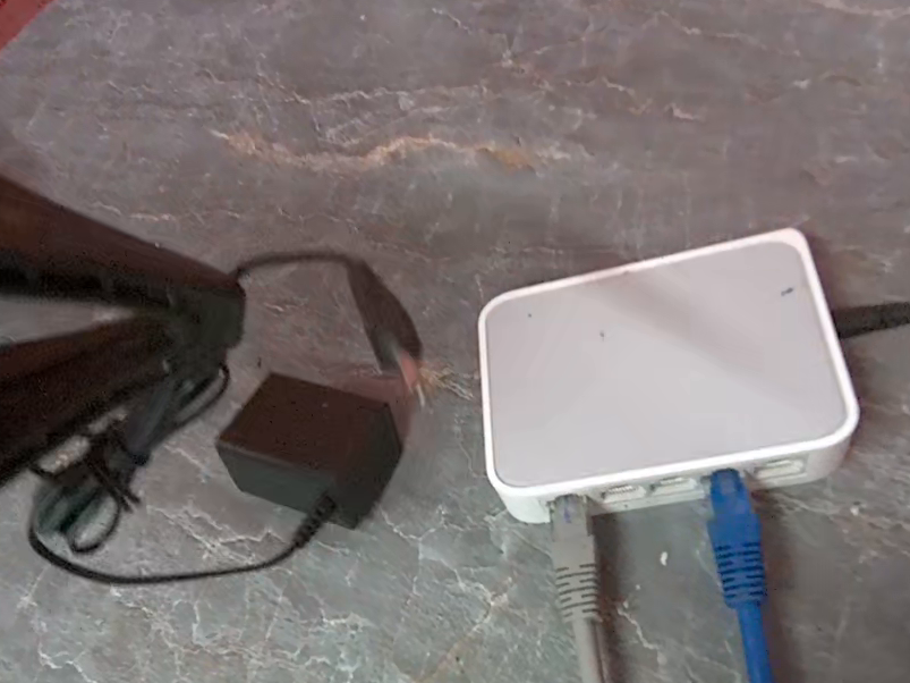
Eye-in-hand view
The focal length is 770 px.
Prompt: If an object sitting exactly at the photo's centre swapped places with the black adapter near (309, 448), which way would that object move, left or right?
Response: left

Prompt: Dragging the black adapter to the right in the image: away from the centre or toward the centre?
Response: toward the centre

